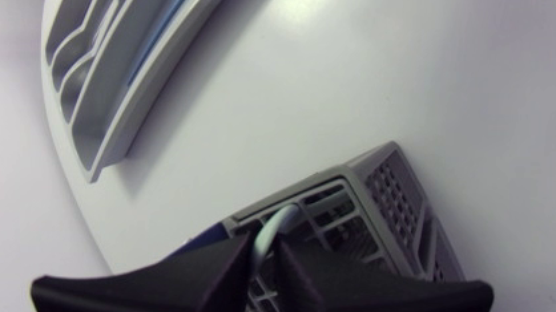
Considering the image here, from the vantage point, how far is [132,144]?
1.169 feet

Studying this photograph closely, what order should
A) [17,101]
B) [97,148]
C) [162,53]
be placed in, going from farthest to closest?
[17,101], [97,148], [162,53]

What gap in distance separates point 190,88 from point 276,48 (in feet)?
0.34

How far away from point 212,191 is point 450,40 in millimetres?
252

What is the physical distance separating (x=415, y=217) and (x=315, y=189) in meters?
0.08

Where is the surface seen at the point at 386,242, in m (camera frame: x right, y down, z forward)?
(0.038, 0.030, 0.097)

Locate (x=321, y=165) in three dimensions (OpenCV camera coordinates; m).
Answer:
(0.034, 0.007, 0.234)

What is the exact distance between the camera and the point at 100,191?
1.413 feet

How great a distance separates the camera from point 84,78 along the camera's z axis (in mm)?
359

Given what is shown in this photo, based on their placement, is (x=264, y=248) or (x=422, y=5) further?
(x=422, y=5)

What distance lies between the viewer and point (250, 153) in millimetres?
266

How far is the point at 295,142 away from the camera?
24.2 centimetres

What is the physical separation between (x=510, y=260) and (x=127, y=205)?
0.45m

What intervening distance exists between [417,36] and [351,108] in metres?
0.07

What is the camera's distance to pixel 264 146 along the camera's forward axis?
0.847 ft

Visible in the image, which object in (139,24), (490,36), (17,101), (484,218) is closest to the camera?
(490,36)

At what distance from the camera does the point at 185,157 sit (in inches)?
12.17

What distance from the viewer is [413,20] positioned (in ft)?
0.59

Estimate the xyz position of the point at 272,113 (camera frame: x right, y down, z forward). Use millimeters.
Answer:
(-5, -35, 248)

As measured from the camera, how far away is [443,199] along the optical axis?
0.19m

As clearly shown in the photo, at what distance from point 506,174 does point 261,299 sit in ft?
0.58

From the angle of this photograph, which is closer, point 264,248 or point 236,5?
point 264,248

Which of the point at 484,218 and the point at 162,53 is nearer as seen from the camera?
the point at 484,218
